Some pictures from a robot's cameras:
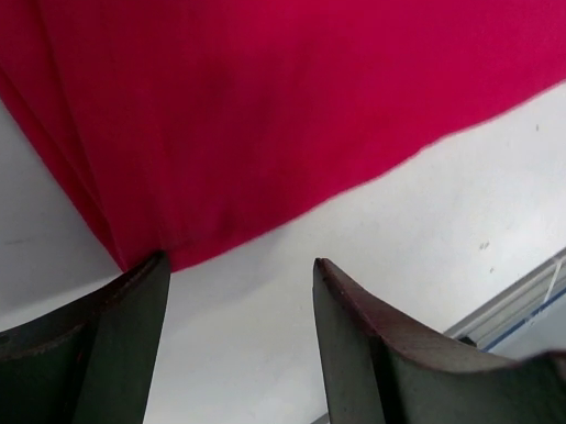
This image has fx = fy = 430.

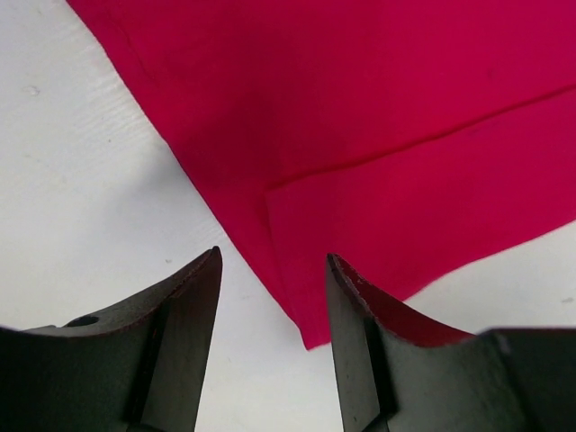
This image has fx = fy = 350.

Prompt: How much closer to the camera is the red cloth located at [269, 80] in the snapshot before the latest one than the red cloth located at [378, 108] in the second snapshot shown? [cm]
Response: 7.3 centimeters

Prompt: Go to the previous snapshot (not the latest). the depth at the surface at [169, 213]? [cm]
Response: 13.9 centimeters

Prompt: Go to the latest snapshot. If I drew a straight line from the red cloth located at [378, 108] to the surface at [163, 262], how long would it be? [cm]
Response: 16.2 centimeters

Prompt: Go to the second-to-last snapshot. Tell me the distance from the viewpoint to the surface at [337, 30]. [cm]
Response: 13.6 centimeters

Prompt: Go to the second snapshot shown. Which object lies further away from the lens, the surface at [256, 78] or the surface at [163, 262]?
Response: The surface at [163, 262]

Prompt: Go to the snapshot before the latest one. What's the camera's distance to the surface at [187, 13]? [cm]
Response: 10.9 centimeters

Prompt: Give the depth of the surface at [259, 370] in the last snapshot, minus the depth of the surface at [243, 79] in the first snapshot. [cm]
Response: 14.2 centimeters

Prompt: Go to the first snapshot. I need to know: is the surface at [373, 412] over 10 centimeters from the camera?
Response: No

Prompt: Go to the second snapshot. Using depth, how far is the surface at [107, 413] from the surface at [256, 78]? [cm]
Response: 17.0 centimeters

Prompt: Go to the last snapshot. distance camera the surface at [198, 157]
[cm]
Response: 20.1 centimeters

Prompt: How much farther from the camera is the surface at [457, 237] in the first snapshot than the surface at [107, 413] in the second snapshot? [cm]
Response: 20.3 centimeters

